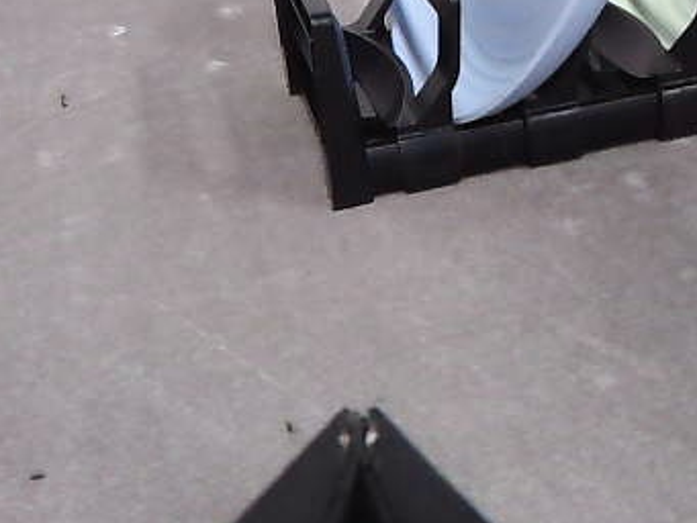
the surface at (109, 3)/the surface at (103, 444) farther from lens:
surface at (109, 3)
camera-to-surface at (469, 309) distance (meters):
0.305
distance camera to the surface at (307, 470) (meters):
0.109
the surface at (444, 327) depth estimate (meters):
0.298
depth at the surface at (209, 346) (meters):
0.302
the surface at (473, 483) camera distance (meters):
0.248
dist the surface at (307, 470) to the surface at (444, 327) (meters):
0.193
